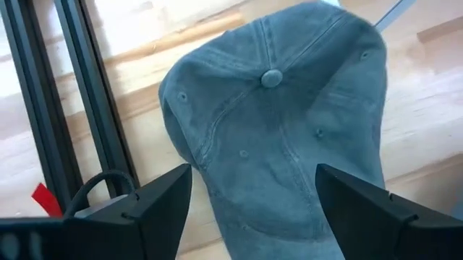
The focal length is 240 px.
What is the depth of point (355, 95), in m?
0.167
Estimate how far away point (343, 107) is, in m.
0.168
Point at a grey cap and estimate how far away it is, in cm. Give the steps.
Location: (272, 94)
Opposite edges: (168, 132), (379, 130)
Span in the image = √((379 - 168)² + (132 - 130)²) = 211 px
True span ≈ 15.2 cm
Distance from the camera = focal length · true span / span in the image = 240 · 15.2 / 211 = 17.3 cm
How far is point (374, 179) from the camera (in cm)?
16.2
